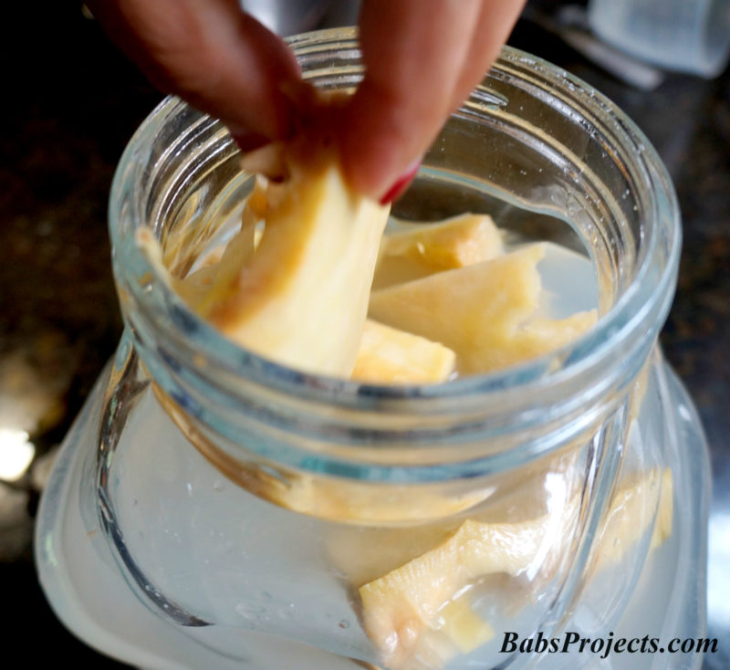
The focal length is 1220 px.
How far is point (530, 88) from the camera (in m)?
0.276
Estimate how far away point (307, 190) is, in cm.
21.0
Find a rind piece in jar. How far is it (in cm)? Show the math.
Pixel: (480, 312)
Opposite edges: (370, 305), (595, 319)
Apparent size = sqrt((595 - 370)**2 + (319 - 305)**2) = 225 px
True size ~ 5.2 cm
Depth = focal length * true size / apparent size = 1220 * 5.2 / 225 = 28.2 cm
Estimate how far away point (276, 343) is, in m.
0.209
